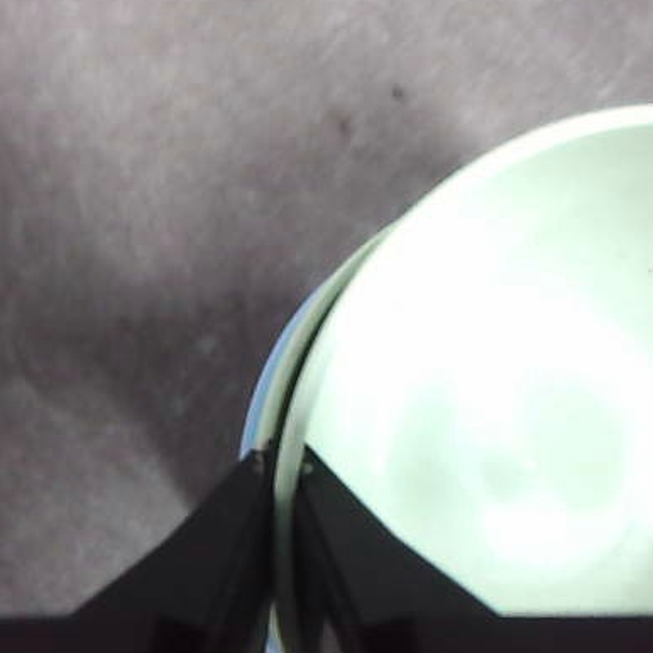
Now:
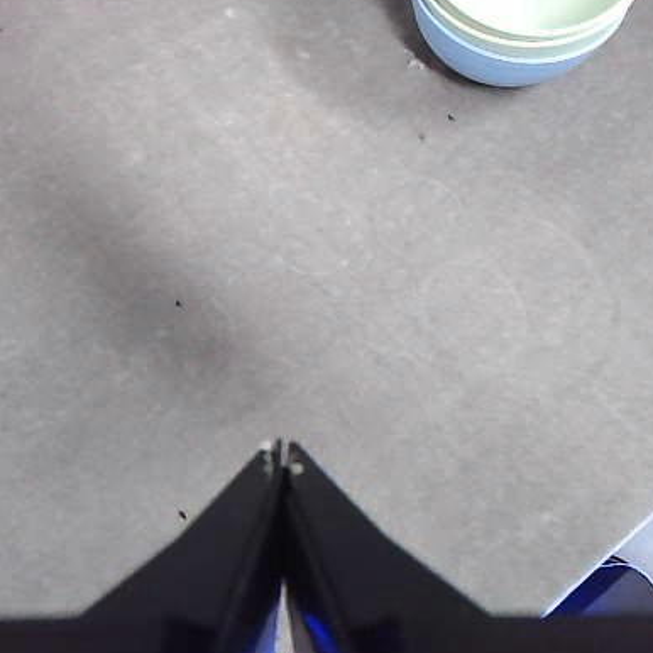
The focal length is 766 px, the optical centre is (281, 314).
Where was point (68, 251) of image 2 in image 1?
out of view
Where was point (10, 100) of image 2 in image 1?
out of view
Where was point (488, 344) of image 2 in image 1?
hidden
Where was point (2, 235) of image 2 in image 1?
out of view
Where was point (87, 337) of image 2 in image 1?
out of view
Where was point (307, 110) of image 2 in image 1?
[111, 39]
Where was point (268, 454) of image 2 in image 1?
on the gripper
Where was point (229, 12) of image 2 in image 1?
out of view
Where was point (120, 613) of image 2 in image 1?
on the gripper
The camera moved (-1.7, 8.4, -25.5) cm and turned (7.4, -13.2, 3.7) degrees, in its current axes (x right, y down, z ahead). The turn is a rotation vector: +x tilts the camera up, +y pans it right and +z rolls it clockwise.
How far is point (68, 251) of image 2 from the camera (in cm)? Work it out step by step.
In image 1: out of view, so can't triangulate
Estimated depth ~ 47.1 cm
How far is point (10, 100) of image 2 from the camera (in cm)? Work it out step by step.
In image 1: out of view, so can't triangulate
Estimated depth ~ 51.1 cm
